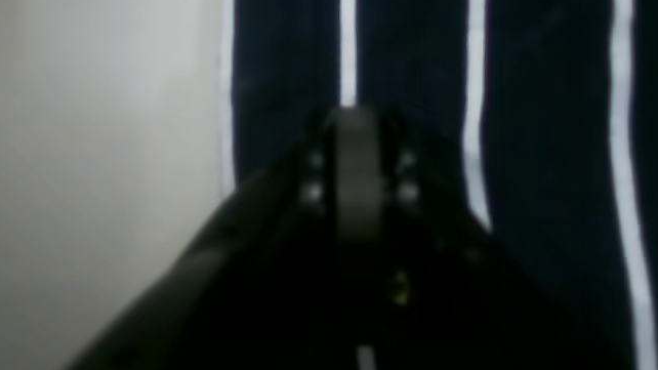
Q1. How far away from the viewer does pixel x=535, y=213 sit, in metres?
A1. approx. 0.135 metres

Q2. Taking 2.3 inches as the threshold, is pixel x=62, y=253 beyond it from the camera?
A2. yes

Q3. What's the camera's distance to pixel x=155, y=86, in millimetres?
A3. approx. 137 millimetres

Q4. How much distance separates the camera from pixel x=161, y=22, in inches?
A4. approx. 5.3 inches

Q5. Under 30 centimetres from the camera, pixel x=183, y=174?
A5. yes

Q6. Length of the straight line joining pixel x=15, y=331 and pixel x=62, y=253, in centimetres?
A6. approx. 2.5 centimetres

